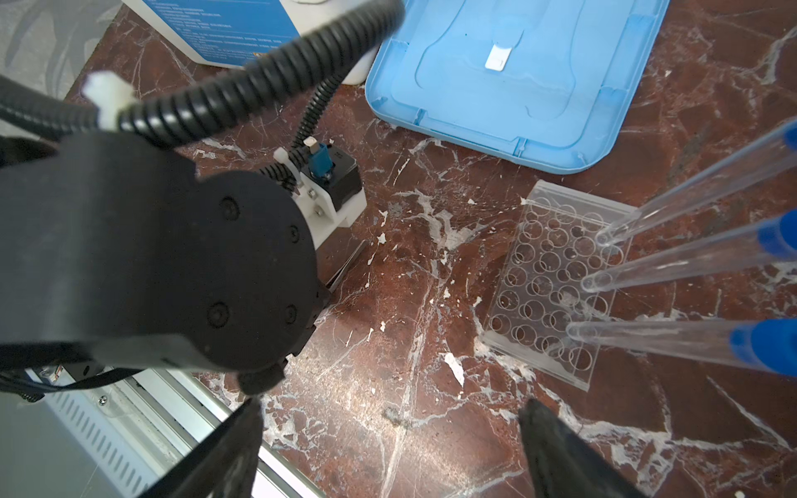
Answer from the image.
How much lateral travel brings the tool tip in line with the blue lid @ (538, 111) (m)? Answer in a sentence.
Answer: The lateral offset of the blue lid @ (538, 111) from the gripper fingertips is 0.149 m to the right.
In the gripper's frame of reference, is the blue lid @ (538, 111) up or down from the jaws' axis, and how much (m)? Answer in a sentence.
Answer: Aligning the fingers with the blue lid @ (538, 111), as seen in the wrist camera, takes a vertical move of 0.079 m up.
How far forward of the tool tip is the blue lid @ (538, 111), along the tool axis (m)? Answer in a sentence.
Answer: The fingertips would come level with the blue lid @ (538, 111) after a forward move of 0.236 m.
